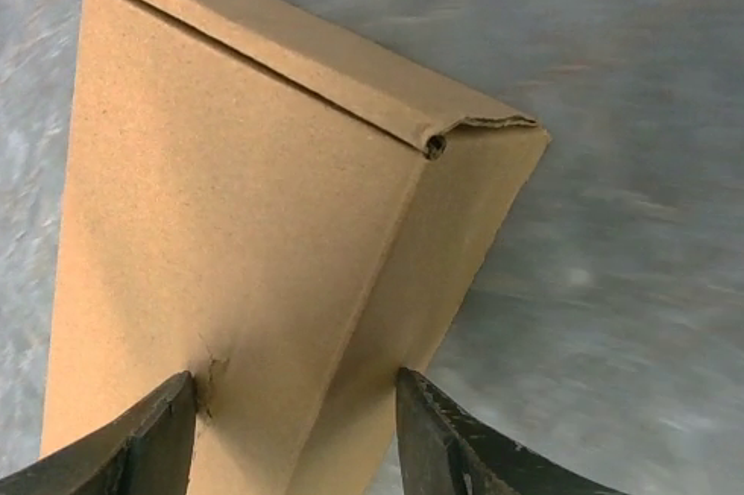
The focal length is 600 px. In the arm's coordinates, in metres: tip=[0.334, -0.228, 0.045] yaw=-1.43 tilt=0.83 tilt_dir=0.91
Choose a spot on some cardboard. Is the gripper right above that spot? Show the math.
Cardboard: pixel (289, 196)
Where the gripper would land: (294, 390)
Offset right in the image ≈ 0.014 m
Offset up in the image ≈ 0.051 m
Image right, in the arm's axes = (cos(yaw), sin(yaw)) = (cos(-1.43), sin(-1.43)) = (0.140, -0.990)
Image up, in the arm's axes = (-sin(yaw), cos(yaw)) = (0.990, 0.140)
Move = offset right × image right + offset up × image up = 0.014 × (0.140, -0.990) + 0.051 × (0.990, 0.140) = (0.052, -0.007) m
Target = tip + move = (0.334, -0.228) + (0.052, -0.007) = (0.386, -0.235) m
Length of the move = √(0.052² + (-0.007)²) = 0.052 m
Lined up (within 0.02 m)? 0.052 ≥ 0.02, so no
